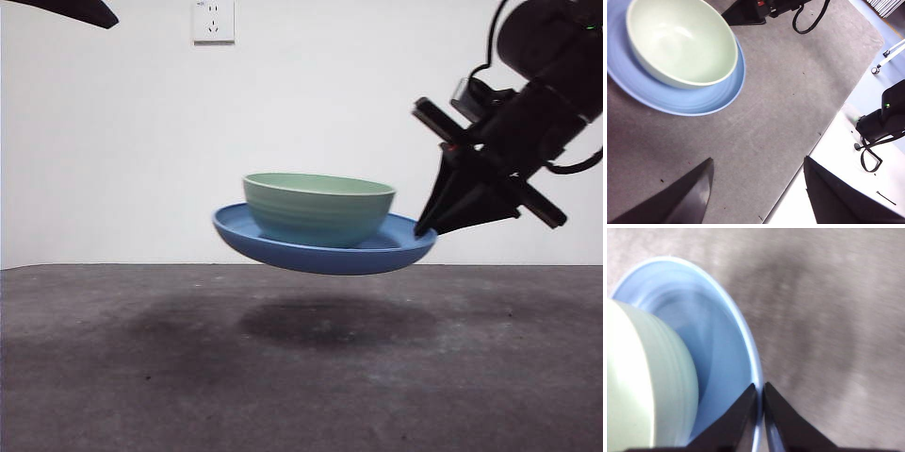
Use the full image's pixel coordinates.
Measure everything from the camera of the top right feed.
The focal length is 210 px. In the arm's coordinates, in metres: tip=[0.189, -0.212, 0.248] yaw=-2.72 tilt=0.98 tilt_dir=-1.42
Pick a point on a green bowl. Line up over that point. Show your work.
Green bowl: pixel (681, 42)
Where the gripper would land: (701, 214)
Error right in the picture ≈ -0.077 m
Error up in the picture ≈ 0.235 m
Picture right, in the arm's axes = (cos(yaw), sin(yaw)) = (cos(-2.72), sin(-2.72)) = (-0.912, -0.409)
Picture up, in the arm's axes = (-sin(yaw), cos(yaw)) = (0.409, -0.912)
Move = error right * picture right + error up * picture up = -0.077 * (-0.912, -0.409) + 0.235 * (0.409, -0.912) = (0.166, -0.183) m
Goal = tip + move = (0.189, -0.212) + (0.166, -0.183) = (0.355, -0.395) m
Distance to move = sqrt(0.166^2 + (-0.183)^2) = 0.247 m
Lined up before the move (within 0.02 m)? 0.247 >= 0.02, so no
